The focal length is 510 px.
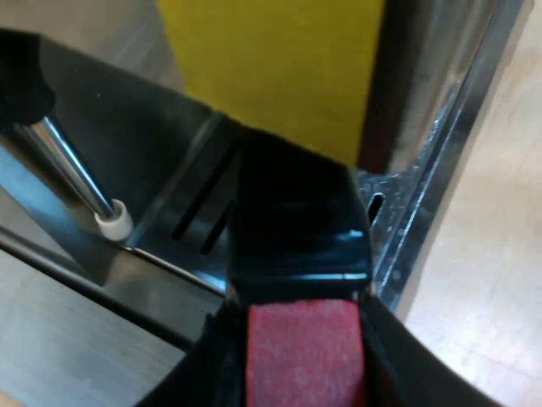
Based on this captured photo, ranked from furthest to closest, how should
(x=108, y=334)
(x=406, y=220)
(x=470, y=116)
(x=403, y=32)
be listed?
(x=470, y=116) → (x=406, y=220) → (x=108, y=334) → (x=403, y=32)

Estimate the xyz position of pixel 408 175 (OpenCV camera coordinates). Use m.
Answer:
(0.067, -0.021, 0.263)

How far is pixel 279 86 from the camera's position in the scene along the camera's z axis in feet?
0.183

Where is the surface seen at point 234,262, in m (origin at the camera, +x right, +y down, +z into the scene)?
(-0.008, 0.008, 0.089)

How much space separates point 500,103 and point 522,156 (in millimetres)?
44

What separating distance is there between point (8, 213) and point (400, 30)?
221mm

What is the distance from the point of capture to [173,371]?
0.275 ft

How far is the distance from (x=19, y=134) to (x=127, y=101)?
0.049 metres

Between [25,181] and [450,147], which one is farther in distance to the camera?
[450,147]

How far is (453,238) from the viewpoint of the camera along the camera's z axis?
30.7 cm

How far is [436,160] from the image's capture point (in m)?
0.269

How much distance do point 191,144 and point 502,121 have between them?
0.693 feet

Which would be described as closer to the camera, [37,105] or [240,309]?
[240,309]

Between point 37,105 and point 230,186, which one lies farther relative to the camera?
point 230,186

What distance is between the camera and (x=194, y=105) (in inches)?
10.24

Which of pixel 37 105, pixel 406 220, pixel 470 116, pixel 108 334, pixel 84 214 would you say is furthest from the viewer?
pixel 470 116

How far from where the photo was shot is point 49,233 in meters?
0.194

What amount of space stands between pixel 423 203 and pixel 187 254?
0.391ft

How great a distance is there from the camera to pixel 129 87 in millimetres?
204

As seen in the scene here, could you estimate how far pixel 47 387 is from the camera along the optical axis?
22.1 cm

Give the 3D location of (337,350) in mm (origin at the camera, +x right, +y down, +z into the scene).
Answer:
(10, 23, 87)

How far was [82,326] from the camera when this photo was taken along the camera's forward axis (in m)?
0.233
